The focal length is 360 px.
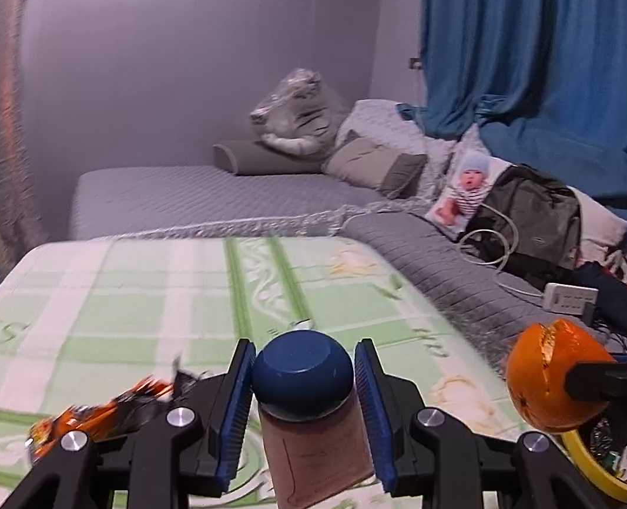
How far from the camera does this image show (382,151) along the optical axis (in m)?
1.848

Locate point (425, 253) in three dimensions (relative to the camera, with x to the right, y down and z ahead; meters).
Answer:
(0.356, -0.002, 1.110)

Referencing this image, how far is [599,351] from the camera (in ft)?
0.431

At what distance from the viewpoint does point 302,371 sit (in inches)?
4.03

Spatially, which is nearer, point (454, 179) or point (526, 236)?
point (526, 236)

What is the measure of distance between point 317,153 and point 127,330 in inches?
70.95

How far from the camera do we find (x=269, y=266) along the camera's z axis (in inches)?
23.87

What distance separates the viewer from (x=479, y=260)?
110.0 cm

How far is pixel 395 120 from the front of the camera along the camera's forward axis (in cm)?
193.9

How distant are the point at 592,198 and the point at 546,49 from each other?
2.665ft

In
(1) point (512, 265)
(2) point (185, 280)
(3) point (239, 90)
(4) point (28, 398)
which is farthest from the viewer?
(3) point (239, 90)

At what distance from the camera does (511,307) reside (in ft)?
2.808

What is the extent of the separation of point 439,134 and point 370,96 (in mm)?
983

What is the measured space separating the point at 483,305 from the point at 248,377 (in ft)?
3.111

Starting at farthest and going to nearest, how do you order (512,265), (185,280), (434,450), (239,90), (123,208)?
(239,90)
(123,208)
(512,265)
(185,280)
(434,450)

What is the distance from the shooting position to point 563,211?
1.028 m

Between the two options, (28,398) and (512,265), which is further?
(512,265)

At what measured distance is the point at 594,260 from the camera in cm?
97.3

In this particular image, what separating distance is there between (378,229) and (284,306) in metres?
0.832

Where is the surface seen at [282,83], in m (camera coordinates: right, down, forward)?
(-0.164, -0.935, 1.818)

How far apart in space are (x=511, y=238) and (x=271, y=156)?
1299 millimetres

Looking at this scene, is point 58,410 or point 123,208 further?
point 123,208

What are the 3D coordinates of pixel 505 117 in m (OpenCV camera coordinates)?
(0.917, -0.656, 1.465)
